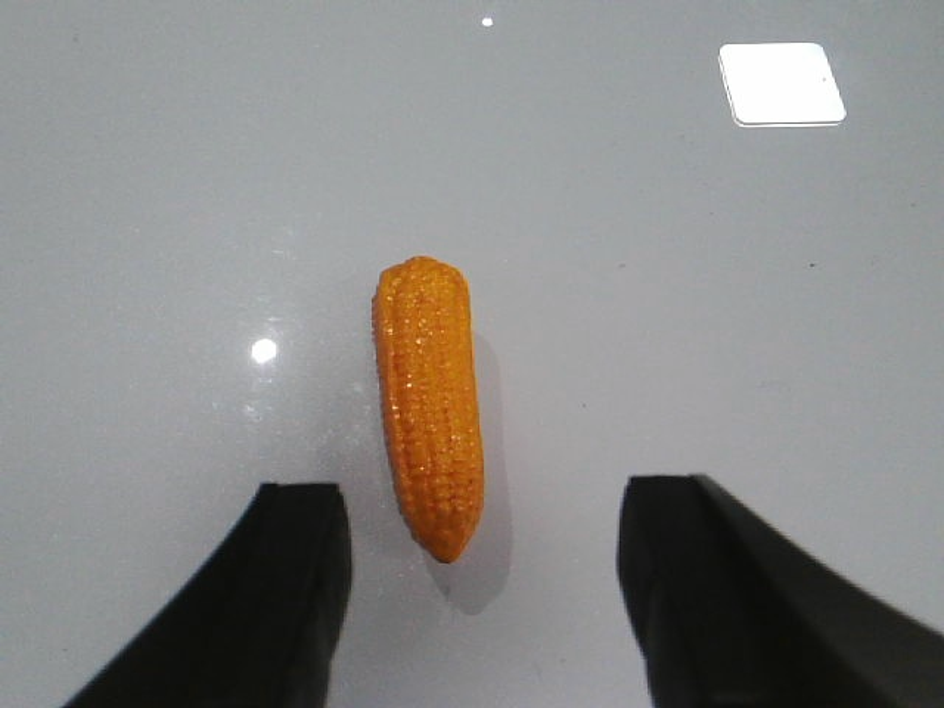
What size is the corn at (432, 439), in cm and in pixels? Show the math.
True size ≈ 13.3 cm
Edge pixels: (416, 257), (443, 561)
Size in the image = √((443 − 416)² + (561 − 257)²) = 305 px
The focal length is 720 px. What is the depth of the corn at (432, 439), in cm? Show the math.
Depth = focal length × true size ÷ size in the image = 720 × 13.3 ÷ 305 = 31.4 cm
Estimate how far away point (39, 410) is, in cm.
34.0
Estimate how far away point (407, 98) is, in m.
0.443
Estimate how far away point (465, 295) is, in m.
0.331
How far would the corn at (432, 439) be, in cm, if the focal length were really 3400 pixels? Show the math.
Depth = focal length × true size ÷ size in the image = 3400 × 13.3 ÷ 305 = 148.3 cm
